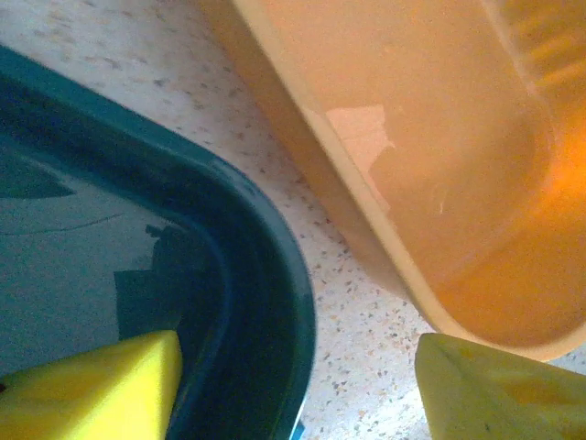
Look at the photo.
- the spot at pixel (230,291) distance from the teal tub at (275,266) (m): 0.05
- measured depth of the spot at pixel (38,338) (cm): 13
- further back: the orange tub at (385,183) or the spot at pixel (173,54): orange tub at (385,183)
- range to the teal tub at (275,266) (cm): 10
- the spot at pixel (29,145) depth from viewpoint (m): 0.13
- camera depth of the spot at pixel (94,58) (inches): 5
